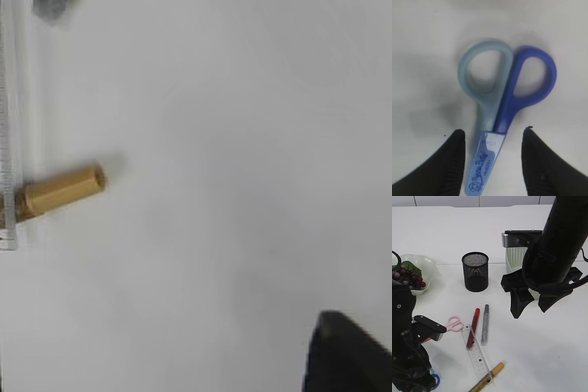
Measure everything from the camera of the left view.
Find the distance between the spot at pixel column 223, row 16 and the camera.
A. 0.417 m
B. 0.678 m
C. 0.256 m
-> C. 0.256 m
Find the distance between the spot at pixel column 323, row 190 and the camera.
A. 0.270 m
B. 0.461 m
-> A. 0.270 m
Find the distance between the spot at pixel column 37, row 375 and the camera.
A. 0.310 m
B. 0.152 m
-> A. 0.310 m
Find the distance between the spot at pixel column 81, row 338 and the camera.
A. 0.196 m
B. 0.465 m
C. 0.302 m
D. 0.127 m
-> C. 0.302 m
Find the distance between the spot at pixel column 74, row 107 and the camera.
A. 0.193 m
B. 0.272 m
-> B. 0.272 m
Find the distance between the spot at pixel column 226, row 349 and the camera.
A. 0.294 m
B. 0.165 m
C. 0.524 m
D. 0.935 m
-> A. 0.294 m
